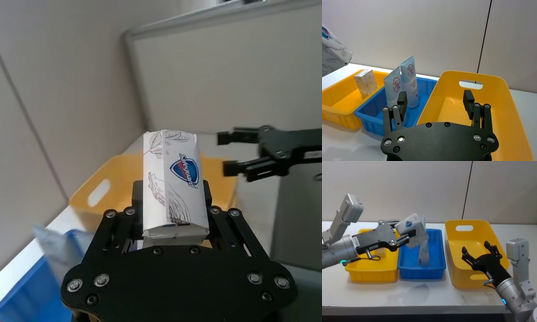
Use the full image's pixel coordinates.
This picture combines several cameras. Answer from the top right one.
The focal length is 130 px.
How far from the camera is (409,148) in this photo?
0.10 meters

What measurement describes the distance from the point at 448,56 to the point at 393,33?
11.36 inches

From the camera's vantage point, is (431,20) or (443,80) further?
(431,20)

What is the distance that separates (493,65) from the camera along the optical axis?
0.57m

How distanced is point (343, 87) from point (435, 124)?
19.66 inches

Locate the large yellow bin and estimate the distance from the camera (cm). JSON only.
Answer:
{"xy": [510, 110], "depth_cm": 32.5}

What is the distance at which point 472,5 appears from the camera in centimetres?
49.0

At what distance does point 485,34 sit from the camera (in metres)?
0.52

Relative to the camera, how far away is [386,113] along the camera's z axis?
0.477 ft

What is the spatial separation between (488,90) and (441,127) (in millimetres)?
392

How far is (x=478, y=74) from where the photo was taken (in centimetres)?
44.0

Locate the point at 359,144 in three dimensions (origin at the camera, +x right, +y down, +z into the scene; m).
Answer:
(-0.189, 0.172, 0.350)

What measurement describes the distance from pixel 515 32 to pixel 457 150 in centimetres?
54.7

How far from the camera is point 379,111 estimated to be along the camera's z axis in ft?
1.44

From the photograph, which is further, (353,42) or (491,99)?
(353,42)

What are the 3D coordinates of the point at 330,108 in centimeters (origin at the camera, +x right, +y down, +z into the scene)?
(-27.5, 8.0, 36.3)

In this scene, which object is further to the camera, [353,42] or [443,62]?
[353,42]

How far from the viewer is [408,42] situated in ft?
2.08
